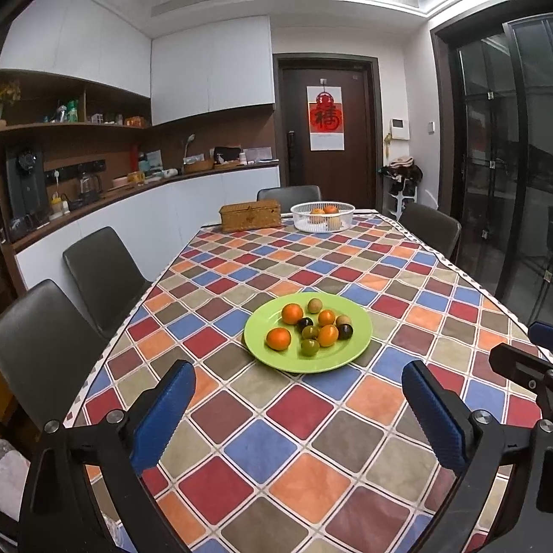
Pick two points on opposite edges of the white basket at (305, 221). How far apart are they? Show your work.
Real span ≈ 23.1 cm
Edges: (293, 217), (352, 217)
Span in pixels = 352 - 293 = 59 px
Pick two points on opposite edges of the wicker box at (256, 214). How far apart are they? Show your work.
Real span ≈ 25.2 cm
Edges: (221, 219), (280, 212)
Span in pixels = √((280 - 221)² + (219 - 212)²) = 59 px
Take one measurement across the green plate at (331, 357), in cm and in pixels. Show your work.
Real span ≈ 21.9 cm
Edges: (244, 332), (371, 332)
Span in pixels = 371 - 244 = 127 px
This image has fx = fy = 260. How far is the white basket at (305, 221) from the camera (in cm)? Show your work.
Depth = focal length × real span / span in pixels = 260 × 23.1 / 59 = 101.8 cm
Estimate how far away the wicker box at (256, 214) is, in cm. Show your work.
Depth = focal length × real span / span in pixels = 260 × 25.2 / 59 = 111.1 cm
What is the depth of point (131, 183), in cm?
161.9
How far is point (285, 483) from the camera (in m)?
0.232
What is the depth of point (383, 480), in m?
0.222
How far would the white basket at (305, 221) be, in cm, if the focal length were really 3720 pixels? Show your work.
Depth = focal length × real span / span in pixels = 3720 × 23.1 / 59 = 1456.5 cm
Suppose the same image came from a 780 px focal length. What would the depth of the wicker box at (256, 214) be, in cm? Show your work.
Depth = focal length × real span / span in pixels = 780 × 25.2 / 59 = 333.2 cm
